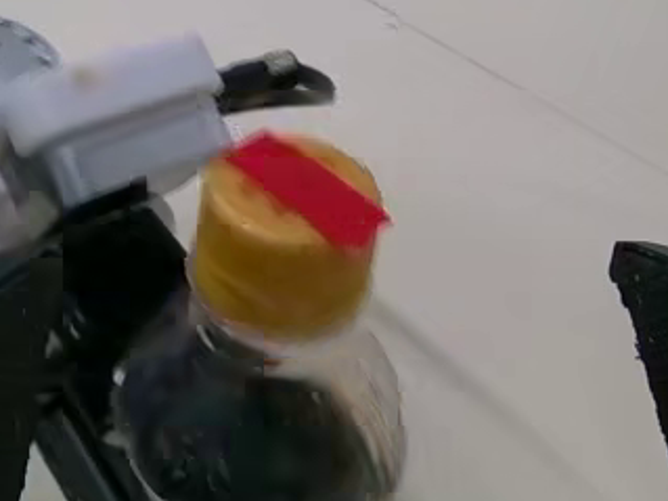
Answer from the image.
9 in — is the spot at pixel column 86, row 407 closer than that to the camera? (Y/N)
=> Y
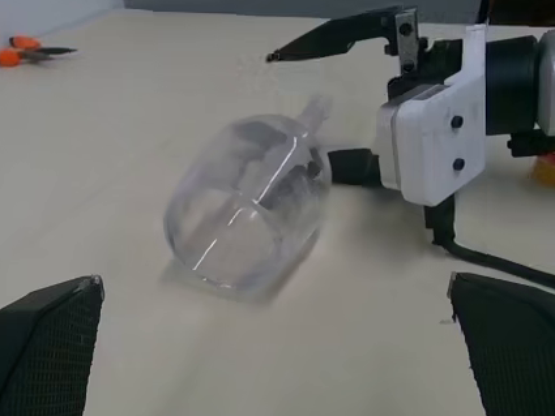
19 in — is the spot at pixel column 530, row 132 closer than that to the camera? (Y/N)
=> Y
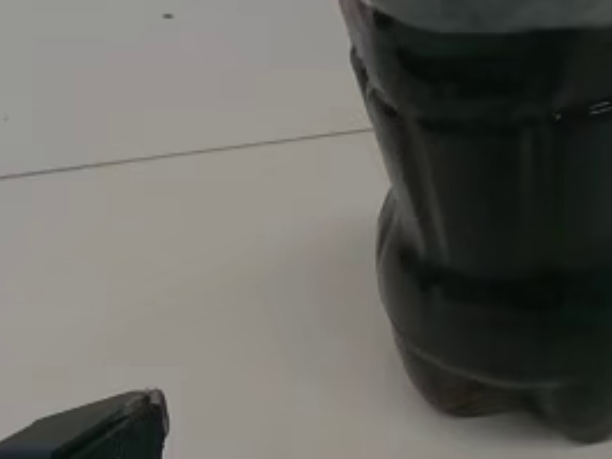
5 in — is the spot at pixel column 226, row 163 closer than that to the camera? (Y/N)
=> N
